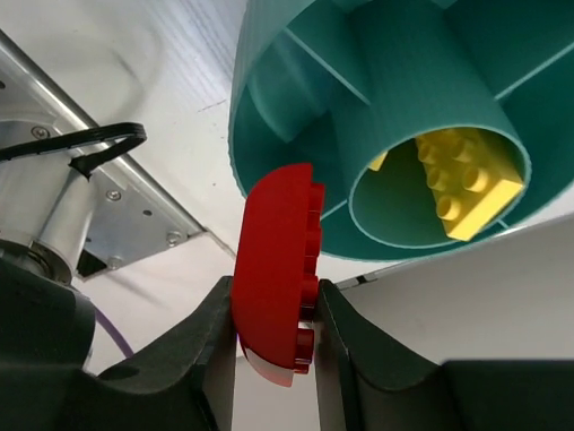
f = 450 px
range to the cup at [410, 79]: 0.154 meters
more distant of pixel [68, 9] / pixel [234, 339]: Pixel [68, 9]
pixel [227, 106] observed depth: 0.263 meters
